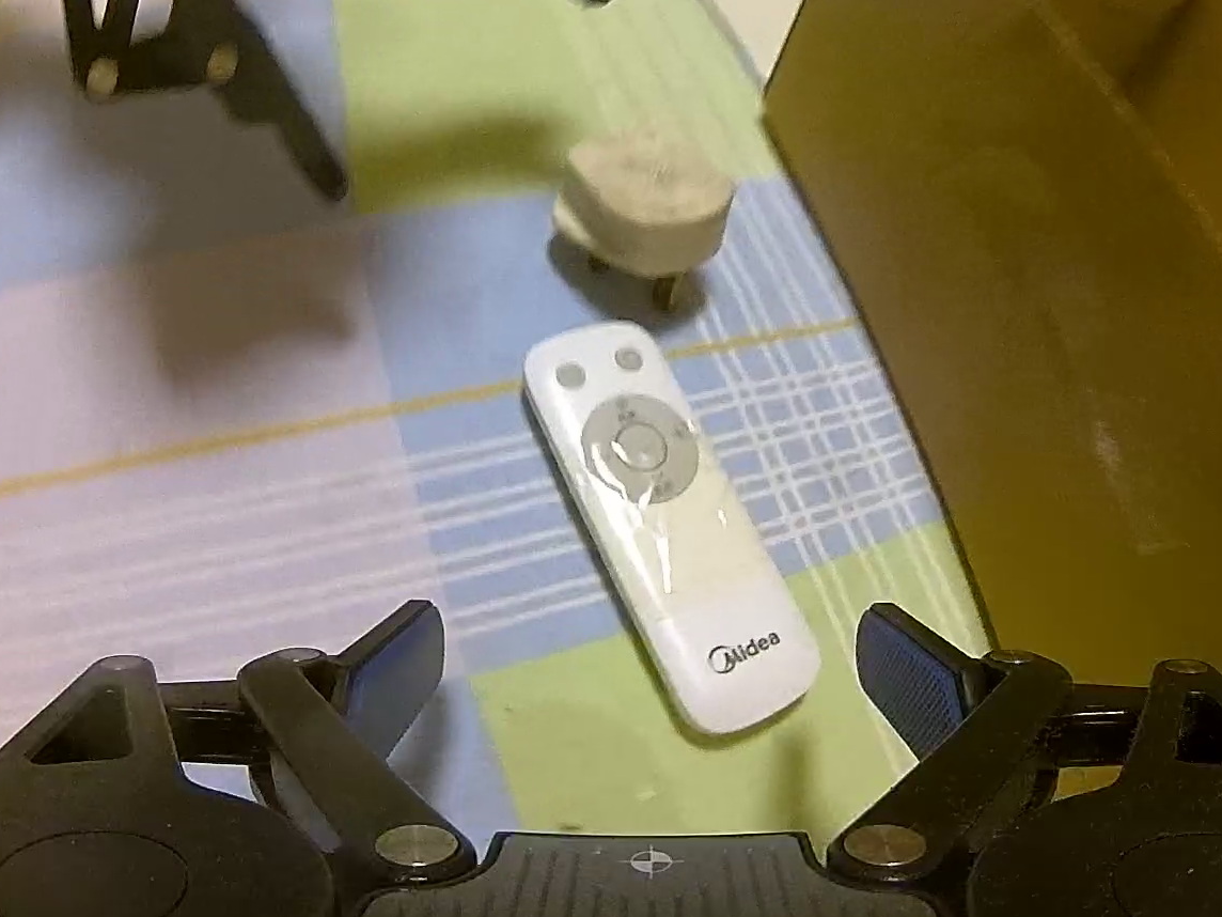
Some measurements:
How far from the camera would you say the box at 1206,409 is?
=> 12.5 cm
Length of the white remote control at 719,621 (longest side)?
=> 11.1 cm
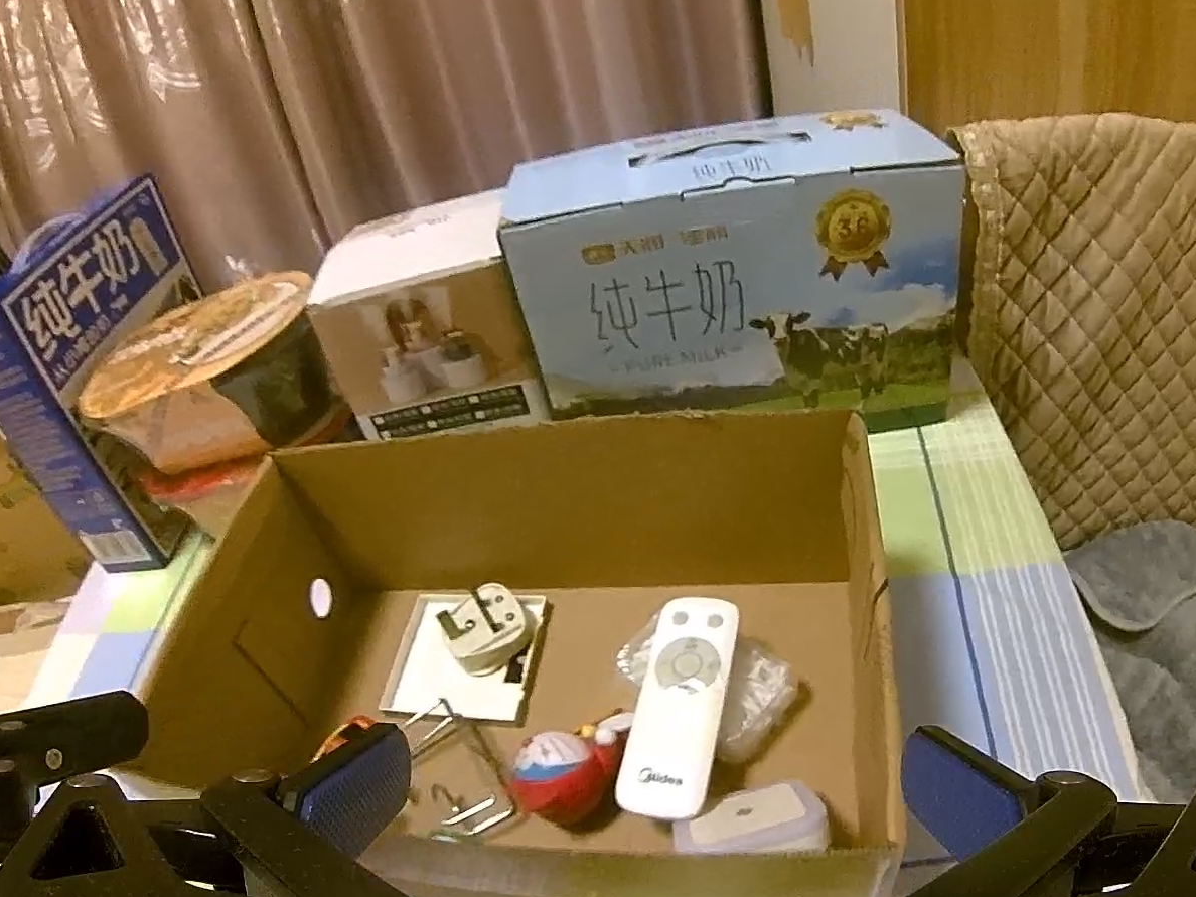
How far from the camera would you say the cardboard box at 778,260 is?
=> 40.6 cm
